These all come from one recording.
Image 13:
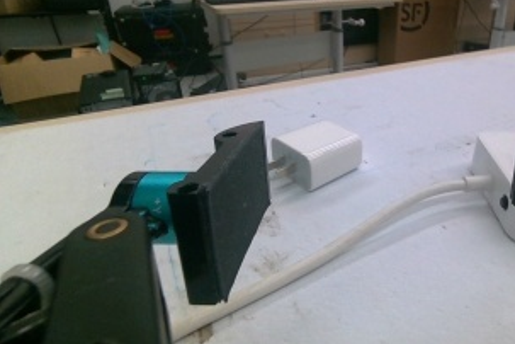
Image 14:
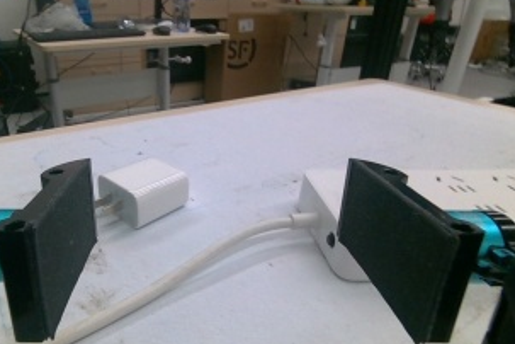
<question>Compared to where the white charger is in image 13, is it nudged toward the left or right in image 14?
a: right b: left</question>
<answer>b</answer>
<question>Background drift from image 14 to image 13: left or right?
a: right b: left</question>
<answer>a</answer>
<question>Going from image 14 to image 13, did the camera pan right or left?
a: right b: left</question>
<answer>b</answer>
